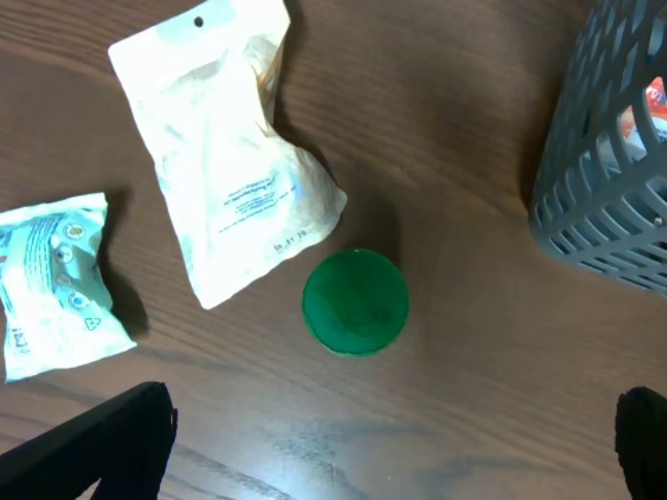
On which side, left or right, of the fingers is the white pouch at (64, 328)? Left
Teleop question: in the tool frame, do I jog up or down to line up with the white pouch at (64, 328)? Down
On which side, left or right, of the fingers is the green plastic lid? Left
